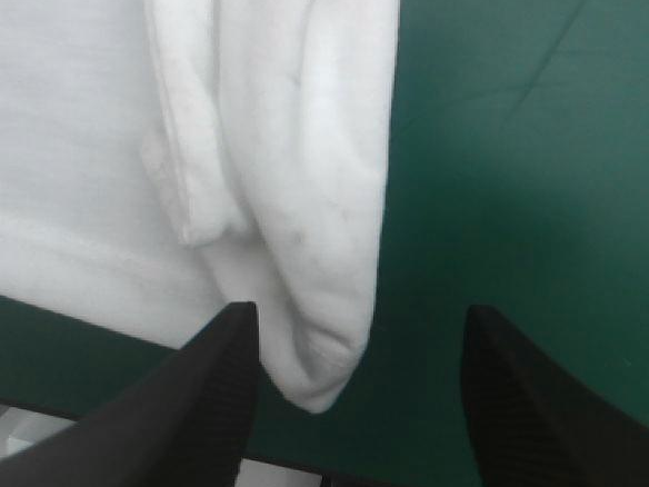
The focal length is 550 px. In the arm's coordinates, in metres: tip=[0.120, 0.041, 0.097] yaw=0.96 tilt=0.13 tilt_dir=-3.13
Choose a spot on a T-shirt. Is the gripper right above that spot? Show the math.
T-shirt: at (300, 237)
Going straight down, the gripper lands at: (360, 339)
Offset right in the picture ~ -0.012 m
Offset up in the picture ~ 0.024 m
Picture right, in the arm's axes = (cos(yaw), sin(yaw)) = (cos(0.96), sin(0.96)) = (0.574, 0.819)
Picture up, in the arm's axes = (-sin(yaw), cos(yaw)) = (-0.819, 0.574)
Move = offset right * picture right + offset up * picture up = -0.012 * (0.574, 0.819) + 0.024 * (-0.819, 0.574) = (-0.027, 0.004) m
Target = tip + move = (0.120, 0.041) + (-0.027, 0.004) = (0.093, 0.045) m
Length of the move = sqrt((-0.027)**2 + 0.004**2) = 0.027 m
Lined up (within 0.02 m)? 0.027 >= 0.02, so no
